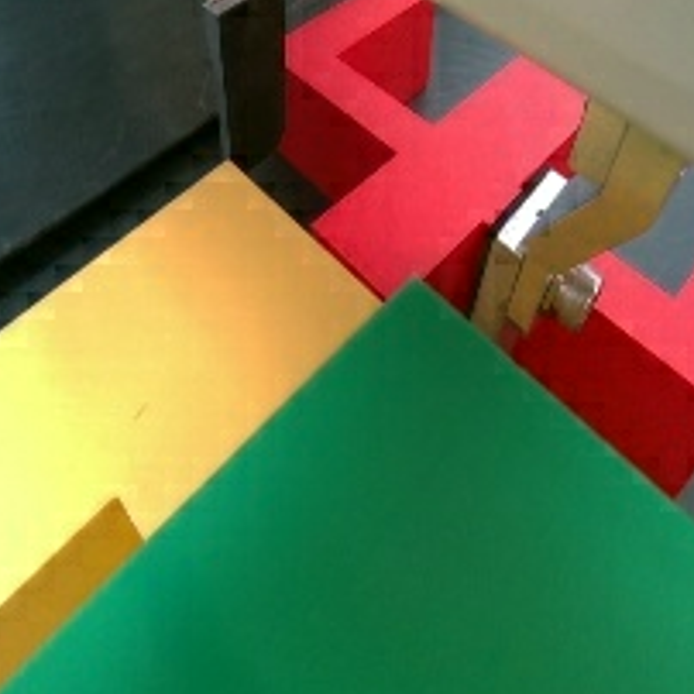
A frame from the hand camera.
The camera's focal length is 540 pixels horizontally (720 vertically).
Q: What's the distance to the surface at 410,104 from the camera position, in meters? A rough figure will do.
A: 0.22 m
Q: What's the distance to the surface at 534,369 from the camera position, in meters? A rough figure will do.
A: 0.15 m
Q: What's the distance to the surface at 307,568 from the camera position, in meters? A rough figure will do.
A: 0.04 m
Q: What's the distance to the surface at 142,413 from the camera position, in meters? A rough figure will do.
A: 0.08 m
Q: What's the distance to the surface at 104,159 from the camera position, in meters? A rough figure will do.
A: 0.18 m
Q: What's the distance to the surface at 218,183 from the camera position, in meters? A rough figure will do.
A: 0.11 m
